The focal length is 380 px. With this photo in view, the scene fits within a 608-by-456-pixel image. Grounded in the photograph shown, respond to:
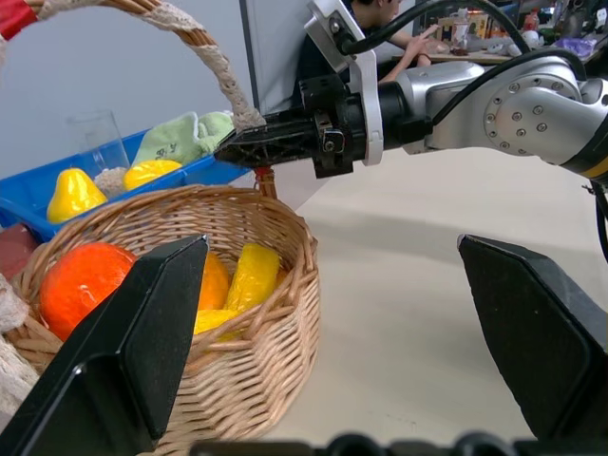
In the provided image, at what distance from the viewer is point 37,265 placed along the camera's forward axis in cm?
25.6

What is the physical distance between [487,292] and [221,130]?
1.926ft

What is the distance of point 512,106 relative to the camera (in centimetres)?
23.2

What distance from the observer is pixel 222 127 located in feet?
2.046

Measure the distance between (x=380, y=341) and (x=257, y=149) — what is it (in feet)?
0.587

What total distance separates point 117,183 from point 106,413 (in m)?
0.585

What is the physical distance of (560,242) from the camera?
0.390 metres

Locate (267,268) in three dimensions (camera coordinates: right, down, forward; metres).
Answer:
(-0.027, 0.030, 0.292)

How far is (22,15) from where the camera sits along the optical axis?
0.169m

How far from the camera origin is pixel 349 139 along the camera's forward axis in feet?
0.813

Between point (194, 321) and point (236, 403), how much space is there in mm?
146

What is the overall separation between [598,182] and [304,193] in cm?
37.2

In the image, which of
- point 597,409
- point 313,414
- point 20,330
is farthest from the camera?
point 313,414

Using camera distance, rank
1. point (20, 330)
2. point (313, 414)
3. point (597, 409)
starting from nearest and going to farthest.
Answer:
point (597, 409) < point (20, 330) < point (313, 414)

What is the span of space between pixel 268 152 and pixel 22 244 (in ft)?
1.215

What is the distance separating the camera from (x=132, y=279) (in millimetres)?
73

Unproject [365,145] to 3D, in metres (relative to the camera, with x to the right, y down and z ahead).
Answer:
(0.042, -0.057, 0.255)

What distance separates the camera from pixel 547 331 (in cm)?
6.7

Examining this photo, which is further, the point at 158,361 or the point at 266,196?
the point at 266,196

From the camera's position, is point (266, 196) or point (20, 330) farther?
point (266, 196)

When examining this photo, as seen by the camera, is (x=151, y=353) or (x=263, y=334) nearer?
(x=151, y=353)

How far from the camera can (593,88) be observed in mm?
225

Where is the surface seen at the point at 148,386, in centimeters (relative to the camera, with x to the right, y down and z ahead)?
(-2.7, 2.8, 6.6)
